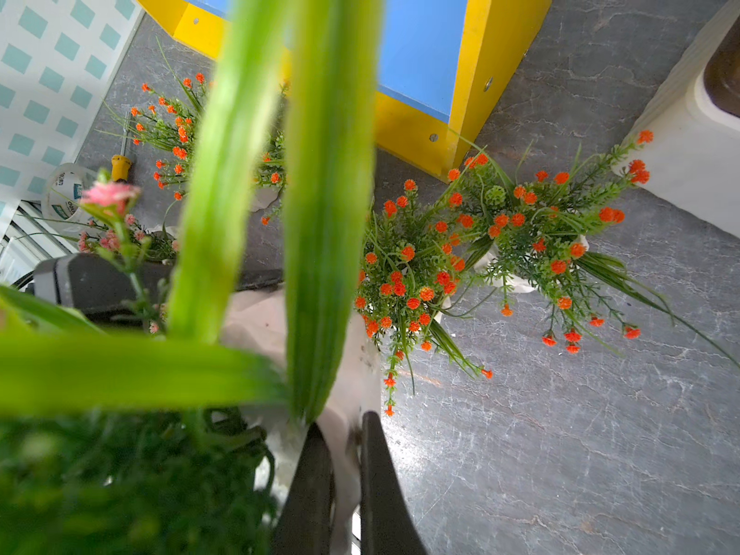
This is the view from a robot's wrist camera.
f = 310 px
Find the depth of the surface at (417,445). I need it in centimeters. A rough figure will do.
I'd say 38 centimeters.
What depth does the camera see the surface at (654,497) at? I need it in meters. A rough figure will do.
I'd say 0.35 meters.
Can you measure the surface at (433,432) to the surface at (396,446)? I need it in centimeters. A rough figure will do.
~5 centimeters
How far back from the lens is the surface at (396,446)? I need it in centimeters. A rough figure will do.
It's about 39 centimeters away.
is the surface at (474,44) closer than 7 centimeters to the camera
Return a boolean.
False
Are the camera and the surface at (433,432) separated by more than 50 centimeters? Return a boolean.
False
